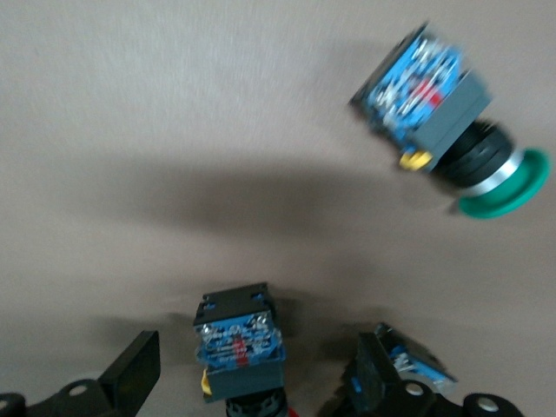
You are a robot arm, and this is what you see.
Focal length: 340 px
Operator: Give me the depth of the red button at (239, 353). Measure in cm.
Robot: 14.5
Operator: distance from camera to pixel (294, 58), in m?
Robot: 0.140
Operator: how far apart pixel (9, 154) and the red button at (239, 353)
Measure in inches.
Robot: 5.1
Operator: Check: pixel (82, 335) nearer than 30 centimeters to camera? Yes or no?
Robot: yes
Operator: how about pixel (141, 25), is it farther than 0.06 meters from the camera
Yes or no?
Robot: yes
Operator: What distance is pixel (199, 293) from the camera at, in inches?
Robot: 6.5
